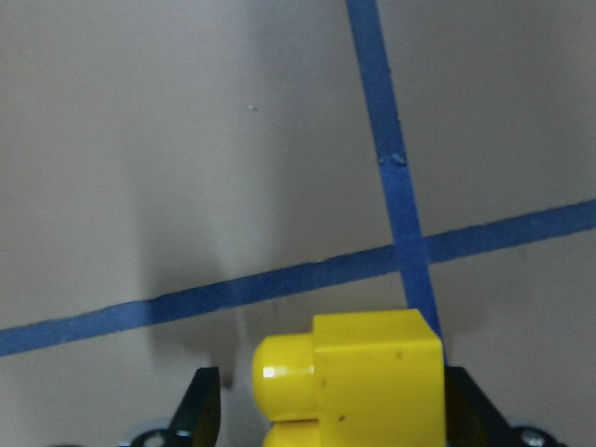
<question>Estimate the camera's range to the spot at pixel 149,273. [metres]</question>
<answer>Depth: 0.16 metres.</answer>
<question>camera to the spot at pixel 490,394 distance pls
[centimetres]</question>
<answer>Maybe 16 centimetres.</answer>
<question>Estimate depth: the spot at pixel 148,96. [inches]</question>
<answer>It's about 6 inches away.</answer>
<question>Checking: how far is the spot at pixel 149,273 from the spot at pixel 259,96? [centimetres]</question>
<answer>Best guess: 8 centimetres.</answer>
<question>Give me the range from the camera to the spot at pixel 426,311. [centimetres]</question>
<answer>Looks like 16 centimetres.</answer>
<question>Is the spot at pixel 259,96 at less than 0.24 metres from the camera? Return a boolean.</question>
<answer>True</answer>
